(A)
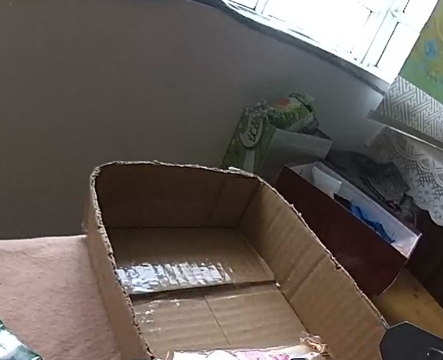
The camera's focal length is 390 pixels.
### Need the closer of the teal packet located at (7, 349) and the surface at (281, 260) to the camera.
the teal packet located at (7, 349)

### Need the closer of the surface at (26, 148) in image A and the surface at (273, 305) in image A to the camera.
the surface at (273, 305) in image A

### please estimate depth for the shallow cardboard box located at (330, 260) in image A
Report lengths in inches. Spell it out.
twelve inches

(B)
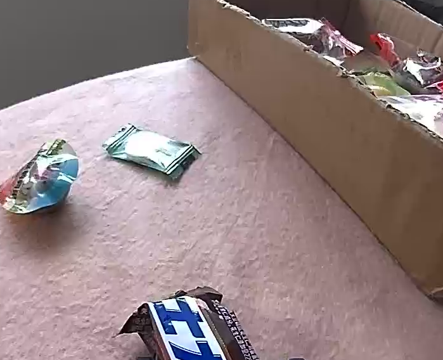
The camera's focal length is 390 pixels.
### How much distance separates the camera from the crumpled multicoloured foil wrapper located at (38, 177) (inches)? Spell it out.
six inches

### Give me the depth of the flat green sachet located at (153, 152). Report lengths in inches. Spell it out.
eight inches

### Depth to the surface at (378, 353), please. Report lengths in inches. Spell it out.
five inches

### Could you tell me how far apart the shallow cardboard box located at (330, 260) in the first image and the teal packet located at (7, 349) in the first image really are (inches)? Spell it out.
ten inches

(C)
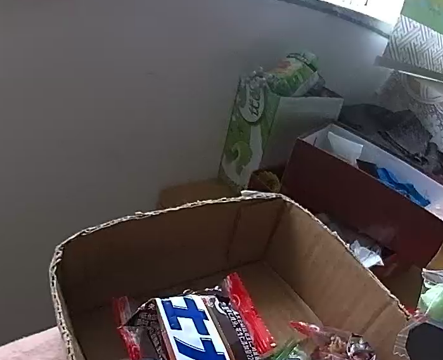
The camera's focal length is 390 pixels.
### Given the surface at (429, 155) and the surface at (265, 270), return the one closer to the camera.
the surface at (265, 270)

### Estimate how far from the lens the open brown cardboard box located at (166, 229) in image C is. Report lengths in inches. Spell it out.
nine inches

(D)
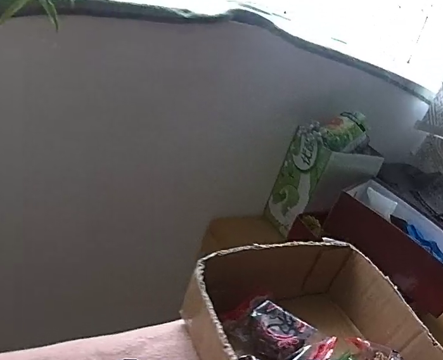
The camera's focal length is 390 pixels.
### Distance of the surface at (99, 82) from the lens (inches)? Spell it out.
twenty-three inches

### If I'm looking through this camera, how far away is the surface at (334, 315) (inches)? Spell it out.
thirteen inches

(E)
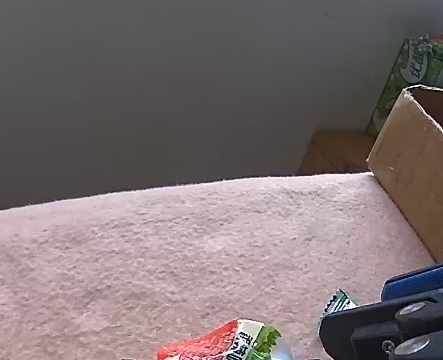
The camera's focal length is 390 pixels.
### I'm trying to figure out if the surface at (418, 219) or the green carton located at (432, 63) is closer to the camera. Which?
the surface at (418, 219)

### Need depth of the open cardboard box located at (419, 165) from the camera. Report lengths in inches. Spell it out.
eight inches

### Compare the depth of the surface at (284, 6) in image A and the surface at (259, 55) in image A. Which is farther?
the surface at (284, 6) in image A

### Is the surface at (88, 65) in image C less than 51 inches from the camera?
yep

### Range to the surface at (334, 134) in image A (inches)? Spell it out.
forty-three inches

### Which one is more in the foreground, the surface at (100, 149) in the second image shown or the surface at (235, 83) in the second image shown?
the surface at (100, 149) in the second image shown

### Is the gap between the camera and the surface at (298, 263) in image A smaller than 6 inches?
nope

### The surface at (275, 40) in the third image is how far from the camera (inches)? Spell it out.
thirty inches

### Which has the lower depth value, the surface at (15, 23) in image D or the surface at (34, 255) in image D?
the surface at (15, 23) in image D

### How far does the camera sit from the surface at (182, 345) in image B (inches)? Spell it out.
four inches

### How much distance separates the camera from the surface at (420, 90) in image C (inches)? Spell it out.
thirty-eight inches

